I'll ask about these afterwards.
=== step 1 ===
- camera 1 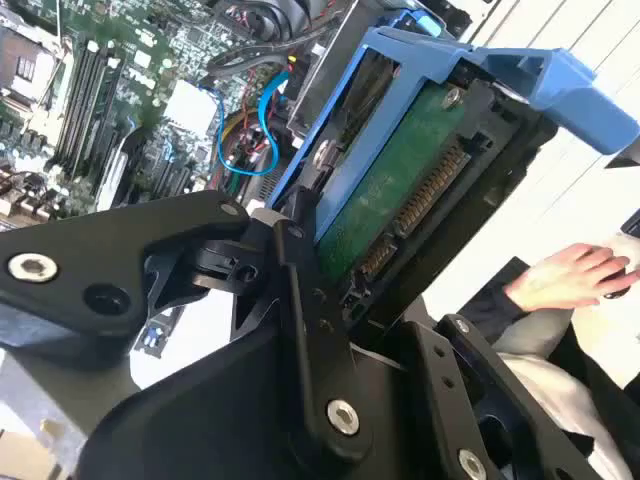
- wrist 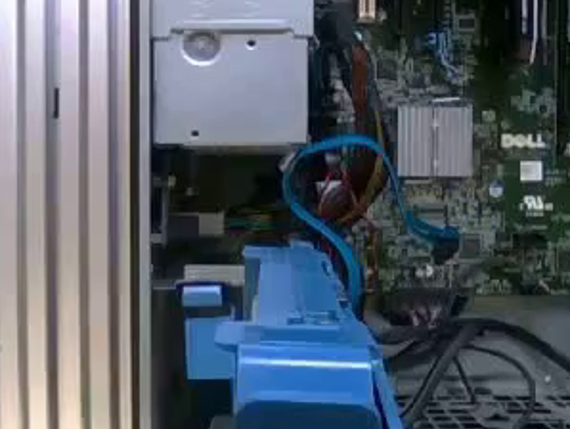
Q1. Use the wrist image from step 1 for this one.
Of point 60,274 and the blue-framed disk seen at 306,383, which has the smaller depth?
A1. The blue-framed disk seen at 306,383.

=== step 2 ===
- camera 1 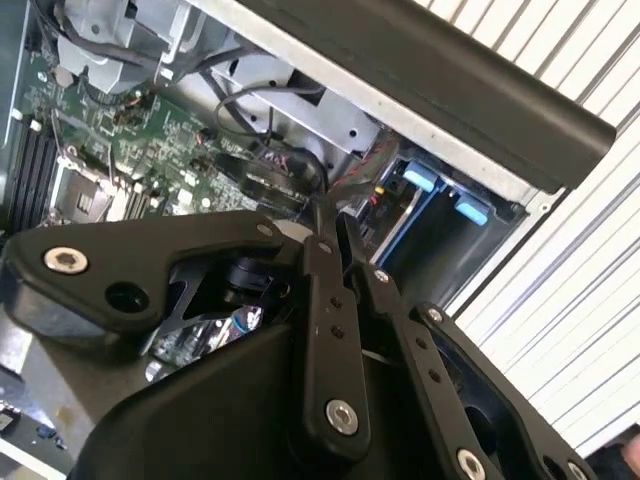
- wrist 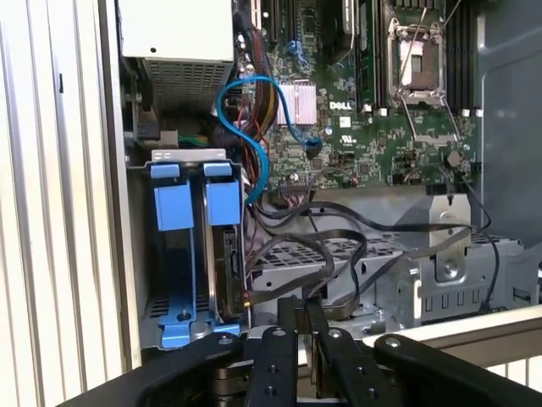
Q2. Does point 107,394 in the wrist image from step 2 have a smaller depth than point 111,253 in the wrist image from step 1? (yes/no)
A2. Yes.

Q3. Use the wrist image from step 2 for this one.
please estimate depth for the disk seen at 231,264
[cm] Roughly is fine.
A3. Around 22 cm.

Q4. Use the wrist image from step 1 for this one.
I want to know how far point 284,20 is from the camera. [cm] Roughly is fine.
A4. Around 30 cm.

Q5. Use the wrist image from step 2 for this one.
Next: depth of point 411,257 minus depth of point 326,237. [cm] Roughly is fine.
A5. Around -9 cm.

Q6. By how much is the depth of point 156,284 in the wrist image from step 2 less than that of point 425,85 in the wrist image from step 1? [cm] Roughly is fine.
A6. 13 cm.

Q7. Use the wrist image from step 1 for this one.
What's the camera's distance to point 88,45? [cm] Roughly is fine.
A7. Around 46 cm.

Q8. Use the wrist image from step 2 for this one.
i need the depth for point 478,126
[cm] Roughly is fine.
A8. Around 43 cm.

